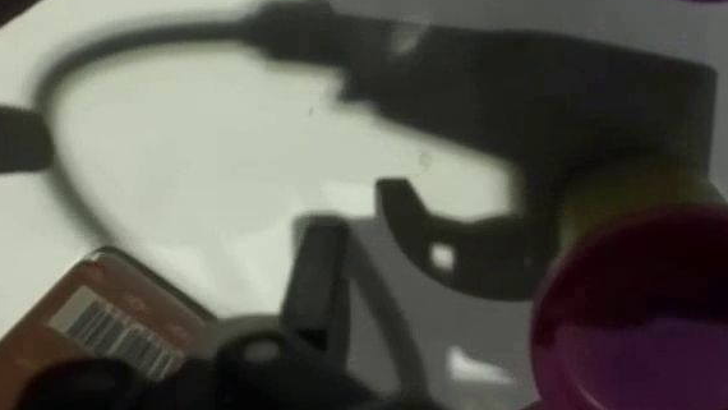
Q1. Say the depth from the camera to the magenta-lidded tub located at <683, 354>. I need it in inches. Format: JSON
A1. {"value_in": 6.2}

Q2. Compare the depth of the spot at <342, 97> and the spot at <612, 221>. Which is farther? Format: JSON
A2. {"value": "spot at <342, 97>"}

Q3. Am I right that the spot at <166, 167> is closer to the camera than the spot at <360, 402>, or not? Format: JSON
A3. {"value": false}

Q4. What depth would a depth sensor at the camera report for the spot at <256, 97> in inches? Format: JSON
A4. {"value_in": 8.3}

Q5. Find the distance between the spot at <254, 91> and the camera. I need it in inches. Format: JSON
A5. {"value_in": 8.3}

